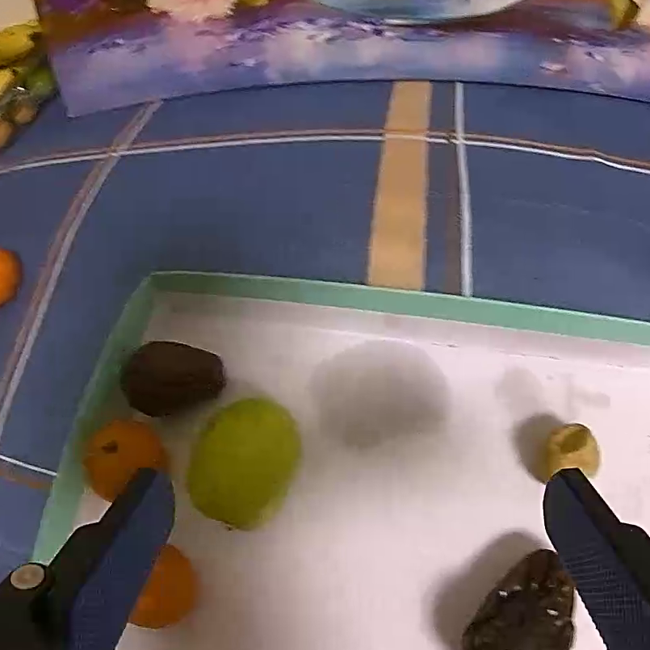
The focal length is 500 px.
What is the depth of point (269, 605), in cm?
16.8
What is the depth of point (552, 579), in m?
0.142
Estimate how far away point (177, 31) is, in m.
0.305
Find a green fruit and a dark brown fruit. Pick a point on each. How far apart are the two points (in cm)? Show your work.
Green fruit: pixel (243, 466), depth ≈ 16.4 cm
Dark brown fruit: pixel (517, 641), depth ≈ 12.7 cm
Difference across the image ≈ 10.2 cm
Depth difference = 16.4 - 12.7 = 3.7 cm
Distance = √(difference across the image² + depth difference²) = √(10.2² + 3.7²) = 10.9 cm
